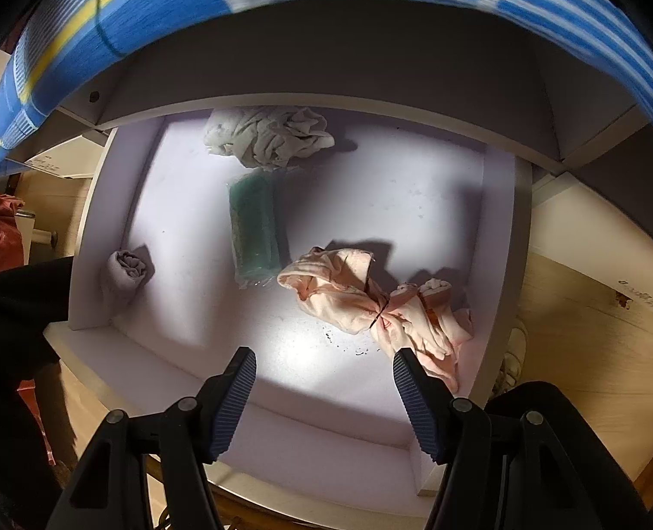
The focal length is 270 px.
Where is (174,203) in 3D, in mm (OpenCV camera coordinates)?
(-172, -72, 260)

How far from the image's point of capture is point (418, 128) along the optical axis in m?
0.224

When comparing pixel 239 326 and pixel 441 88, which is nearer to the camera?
pixel 441 88

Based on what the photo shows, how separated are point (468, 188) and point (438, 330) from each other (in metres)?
0.135

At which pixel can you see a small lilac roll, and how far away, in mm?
(127, 269), 250 mm

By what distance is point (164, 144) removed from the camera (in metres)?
0.274

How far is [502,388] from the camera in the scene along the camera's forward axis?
0.256 meters

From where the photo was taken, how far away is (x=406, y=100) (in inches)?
5.19

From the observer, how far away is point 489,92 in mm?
122

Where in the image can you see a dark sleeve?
(10, 317)

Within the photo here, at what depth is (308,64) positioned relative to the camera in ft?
0.477

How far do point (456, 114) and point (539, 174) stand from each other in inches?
3.10

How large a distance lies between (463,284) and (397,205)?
0.089 metres

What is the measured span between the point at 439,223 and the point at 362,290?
9.3 cm

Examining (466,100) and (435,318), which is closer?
(466,100)

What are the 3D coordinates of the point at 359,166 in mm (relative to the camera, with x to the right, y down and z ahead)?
(30, -90, 229)

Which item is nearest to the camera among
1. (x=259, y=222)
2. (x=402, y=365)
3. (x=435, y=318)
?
(x=402, y=365)

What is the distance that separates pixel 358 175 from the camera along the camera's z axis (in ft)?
0.750

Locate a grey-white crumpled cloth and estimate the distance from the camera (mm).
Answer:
(268, 137), 190 mm

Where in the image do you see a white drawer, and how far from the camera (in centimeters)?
(502, 238), 15.3 centimeters

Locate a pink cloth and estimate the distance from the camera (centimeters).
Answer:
(369, 299), 19.0 centimeters

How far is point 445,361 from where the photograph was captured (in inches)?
6.85

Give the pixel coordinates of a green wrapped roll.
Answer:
[254,228]
